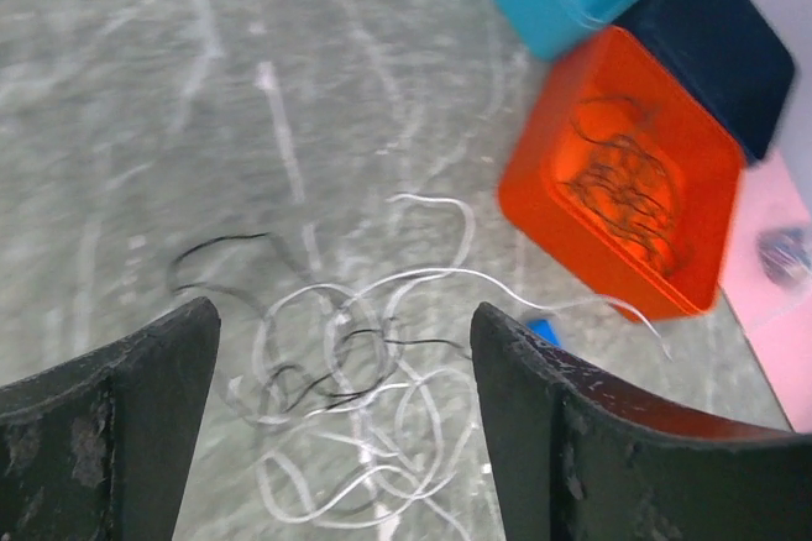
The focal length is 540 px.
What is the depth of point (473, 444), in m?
0.355
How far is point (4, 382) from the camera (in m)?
0.252
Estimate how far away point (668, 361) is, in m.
0.456
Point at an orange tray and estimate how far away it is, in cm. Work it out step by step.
Position in the image: (625, 167)
Opposite edges: (538, 102), (723, 254)
Span in pixels = √((723 - 538)² + (254 - 102)²) = 239 px
Actual span ≈ 19.8 cm
Depth = focal length × actual span / span in pixels = 540 × 19.8 / 239 = 44.7 cm
